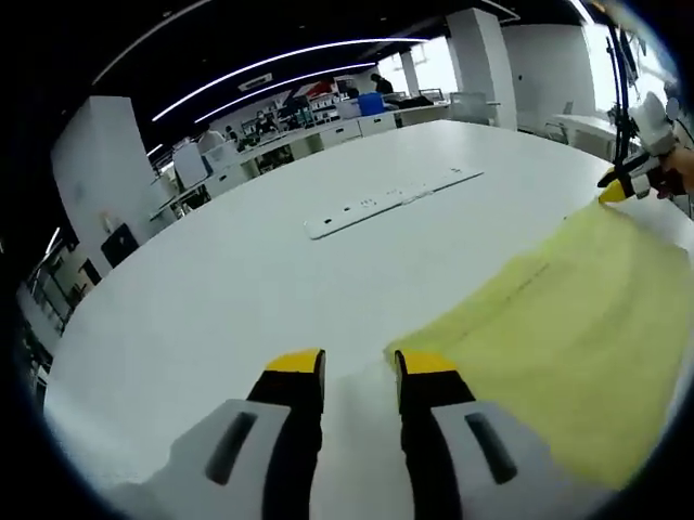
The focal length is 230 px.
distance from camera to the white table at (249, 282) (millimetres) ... 240
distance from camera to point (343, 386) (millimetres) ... 126
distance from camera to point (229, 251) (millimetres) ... 318
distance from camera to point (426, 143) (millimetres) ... 537
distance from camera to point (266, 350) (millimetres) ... 161
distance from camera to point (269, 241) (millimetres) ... 305
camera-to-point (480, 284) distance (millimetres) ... 159
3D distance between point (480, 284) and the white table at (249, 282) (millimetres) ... 233
